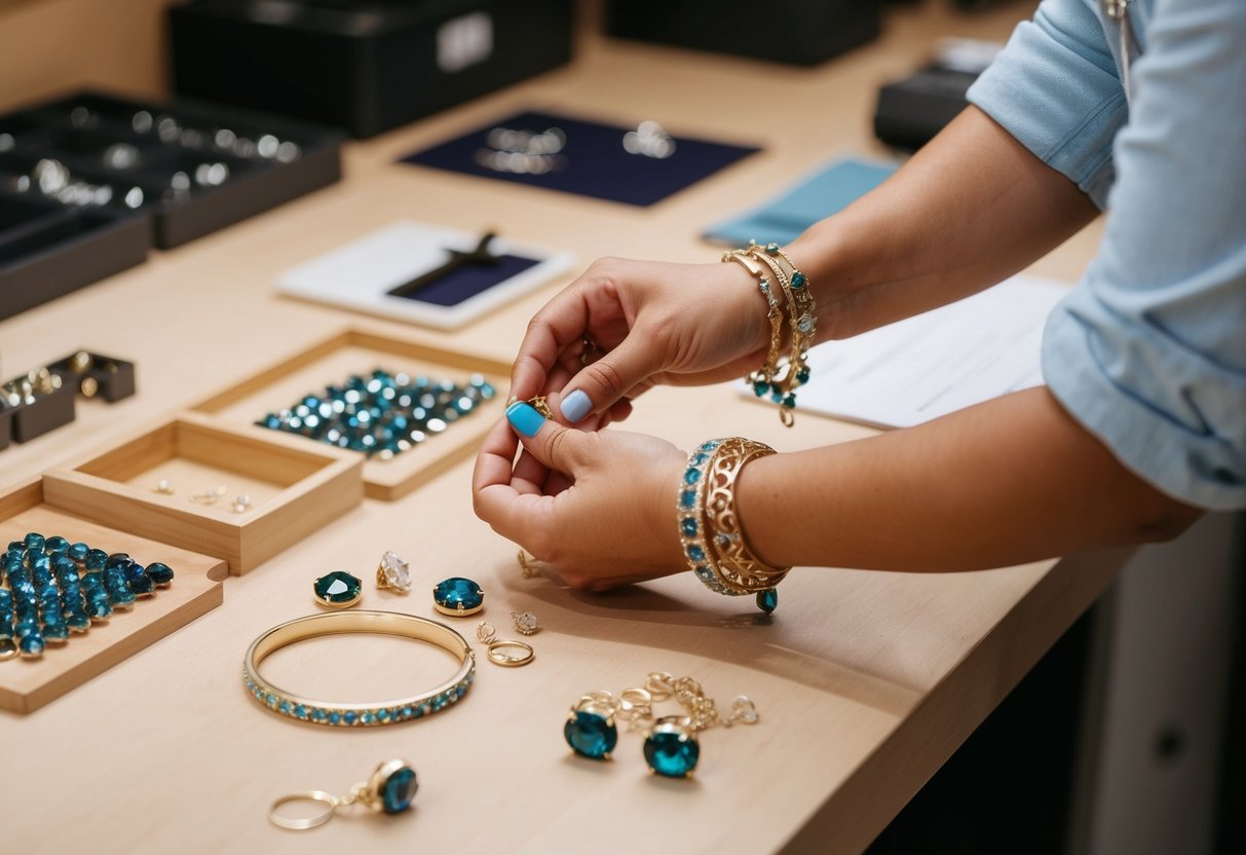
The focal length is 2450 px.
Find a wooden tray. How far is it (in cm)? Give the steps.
Location: (203, 468)
Endpoints: (46, 482), (363, 492)
Size in the image = sqrt((363 - 46)**2 + (492 - 482)**2) = 317 px
Actual size ~ 13.5 cm
Depth = focal length * actual size / size in the image = 2450 * 13.5 / 317 = 104.3 cm
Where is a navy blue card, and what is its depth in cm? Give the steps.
Location: (582, 159)
Endpoints: (405, 157), (756, 150)
Size in the image = sqrt((756 - 405)**2 + (157 - 150)**2) = 351 px
Actual size ~ 21.1 cm
Depth = focal length * actual size / size in the image = 2450 * 21.1 / 351 = 147.3 cm
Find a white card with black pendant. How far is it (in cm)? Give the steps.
Location: (424, 273)
Endpoints: (279, 281), (568, 268)
Size in the image = sqrt((568 - 279)**2 + (281 - 268)**2) = 289 px
Actual size ~ 15.1 cm
Depth = focal length * actual size / size in the image = 2450 * 15.1 / 289 = 128.0 cm
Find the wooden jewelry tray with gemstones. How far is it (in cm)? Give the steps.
Location: (363, 365)
Endpoints: (196, 405), (502, 410)
Size in the image = sqrt((502 - 196)**2 + (410 - 405)**2) = 306 px
Actual size ~ 14.5 cm
Depth = focal length * actual size / size in the image = 2450 * 14.5 / 306 = 116.1 cm
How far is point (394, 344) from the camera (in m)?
1.202
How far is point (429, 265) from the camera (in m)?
1.292
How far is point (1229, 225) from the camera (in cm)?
83.7
